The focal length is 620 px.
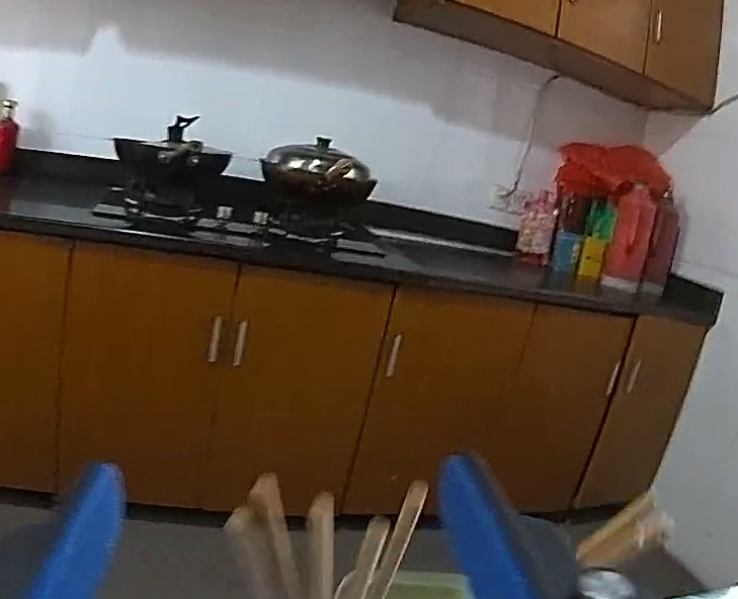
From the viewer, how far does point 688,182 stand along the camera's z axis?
6.665 ft

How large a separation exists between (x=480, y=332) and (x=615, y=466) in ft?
2.537

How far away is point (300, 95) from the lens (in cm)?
183.7

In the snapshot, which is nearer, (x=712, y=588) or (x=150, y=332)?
(x=150, y=332)

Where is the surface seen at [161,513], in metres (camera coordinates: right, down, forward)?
(-0.534, 0.567, 1.512)

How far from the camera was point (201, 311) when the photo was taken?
1.355 metres

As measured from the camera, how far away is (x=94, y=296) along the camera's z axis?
1.269 metres

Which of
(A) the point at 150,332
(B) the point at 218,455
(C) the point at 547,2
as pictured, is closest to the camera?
(A) the point at 150,332

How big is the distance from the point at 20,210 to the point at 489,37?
1453mm

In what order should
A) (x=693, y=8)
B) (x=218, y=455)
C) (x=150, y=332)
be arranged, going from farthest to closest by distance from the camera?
(x=693, y=8), (x=218, y=455), (x=150, y=332)

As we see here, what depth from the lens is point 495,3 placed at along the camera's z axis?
62.32 inches

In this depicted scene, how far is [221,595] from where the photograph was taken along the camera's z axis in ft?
4.184

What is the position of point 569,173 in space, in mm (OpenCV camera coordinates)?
(712, -437, 2092)

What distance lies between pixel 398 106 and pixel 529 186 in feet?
1.861

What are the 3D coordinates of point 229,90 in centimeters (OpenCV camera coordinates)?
(-40.6, -62.9, 176.8)

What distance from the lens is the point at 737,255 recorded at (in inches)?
71.00

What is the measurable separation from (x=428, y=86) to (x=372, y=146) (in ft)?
0.923

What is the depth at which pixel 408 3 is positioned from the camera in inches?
69.51

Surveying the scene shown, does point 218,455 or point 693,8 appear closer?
point 218,455

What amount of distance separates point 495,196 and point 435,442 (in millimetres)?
915

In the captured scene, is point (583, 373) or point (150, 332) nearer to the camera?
point (150, 332)

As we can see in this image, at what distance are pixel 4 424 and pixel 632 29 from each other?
2.113 metres

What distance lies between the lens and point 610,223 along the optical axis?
200.6cm
